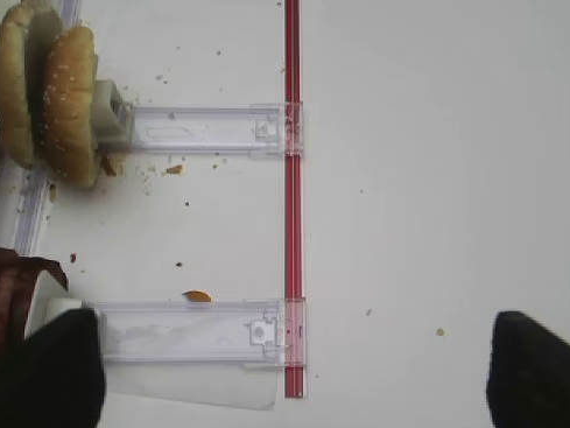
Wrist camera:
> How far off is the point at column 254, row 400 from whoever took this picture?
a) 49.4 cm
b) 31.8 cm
b) 31.8 cm
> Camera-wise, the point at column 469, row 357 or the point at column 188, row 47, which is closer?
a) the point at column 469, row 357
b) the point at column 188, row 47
a) the point at column 469, row 357
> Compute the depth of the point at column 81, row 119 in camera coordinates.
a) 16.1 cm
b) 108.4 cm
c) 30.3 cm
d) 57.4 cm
c) 30.3 cm
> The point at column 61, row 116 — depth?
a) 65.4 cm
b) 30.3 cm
b) 30.3 cm
